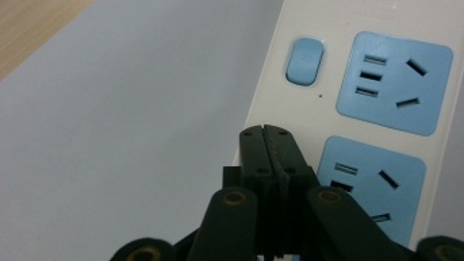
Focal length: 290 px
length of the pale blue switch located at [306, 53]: 18 mm
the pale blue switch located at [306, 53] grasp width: 11 mm
